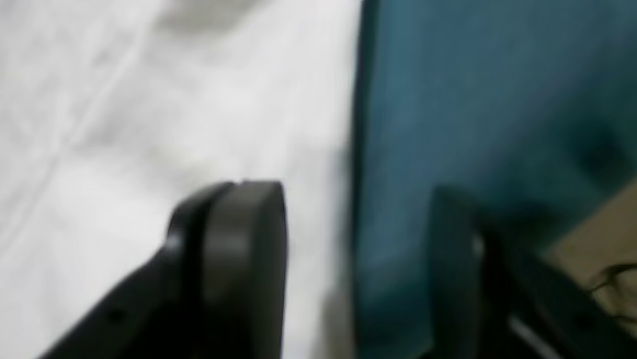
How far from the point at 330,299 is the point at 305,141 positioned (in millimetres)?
43

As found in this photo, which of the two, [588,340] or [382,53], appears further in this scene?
[382,53]

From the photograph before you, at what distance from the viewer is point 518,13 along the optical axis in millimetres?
138

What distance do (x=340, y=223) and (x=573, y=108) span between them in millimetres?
61

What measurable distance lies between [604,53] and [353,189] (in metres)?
0.066

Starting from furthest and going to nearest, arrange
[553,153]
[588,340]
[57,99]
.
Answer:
[57,99] → [553,153] → [588,340]

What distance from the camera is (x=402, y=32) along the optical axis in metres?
0.156

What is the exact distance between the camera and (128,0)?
243mm

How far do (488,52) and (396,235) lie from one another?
48 millimetres

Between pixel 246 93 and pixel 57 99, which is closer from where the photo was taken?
pixel 246 93

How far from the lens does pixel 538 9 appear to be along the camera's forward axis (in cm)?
13.5

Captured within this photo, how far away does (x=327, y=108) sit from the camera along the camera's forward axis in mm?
163

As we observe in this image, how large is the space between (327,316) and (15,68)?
8.56 inches

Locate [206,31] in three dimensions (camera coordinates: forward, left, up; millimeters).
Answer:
(200, 35, 46)

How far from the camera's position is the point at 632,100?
12.3cm

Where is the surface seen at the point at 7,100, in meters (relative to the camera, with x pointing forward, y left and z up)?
(0.295, 0.144, 0.035)

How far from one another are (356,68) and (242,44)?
0.046m

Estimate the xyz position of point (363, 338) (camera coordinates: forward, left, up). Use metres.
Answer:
(0.148, -0.012, -0.040)

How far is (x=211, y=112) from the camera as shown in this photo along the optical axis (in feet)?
0.636

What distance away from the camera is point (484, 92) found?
14.0 cm

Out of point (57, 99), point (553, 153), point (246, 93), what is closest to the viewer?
point (553, 153)

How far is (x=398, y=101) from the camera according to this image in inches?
6.04
